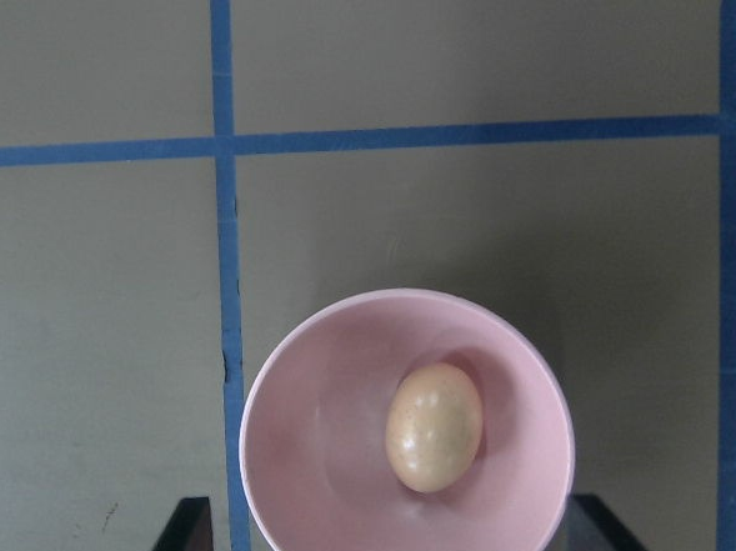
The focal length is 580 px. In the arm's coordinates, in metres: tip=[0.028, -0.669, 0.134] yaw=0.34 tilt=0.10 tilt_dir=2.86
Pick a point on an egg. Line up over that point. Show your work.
Egg: pixel (434, 421)
Spot straight below the gripper: (384, 413)
Error right in the image ≈ 0.022 m
Error up in the image ≈ 0.001 m
Image right, in the arm's axes = (cos(yaw), sin(yaw)) = (cos(0.34), sin(0.34)) = (0.943, 0.333)
Image up, in the arm's axes = (-sin(yaw), cos(yaw)) = (-0.333, 0.943)
Move = error right × image right + error up × image up = 0.022 × (0.943, 0.333) + 0.001 × (-0.333, 0.943) = (0.020, 0.008) m
Target = tip + move = (0.028, -0.669) + (0.020, 0.008) = (0.048, -0.661) m
Distance to move = √(0.020² + 0.008²) = 0.022 m
Lined up to begin with (within 0.02 m)? 0.022 ≥ 0.02, so no
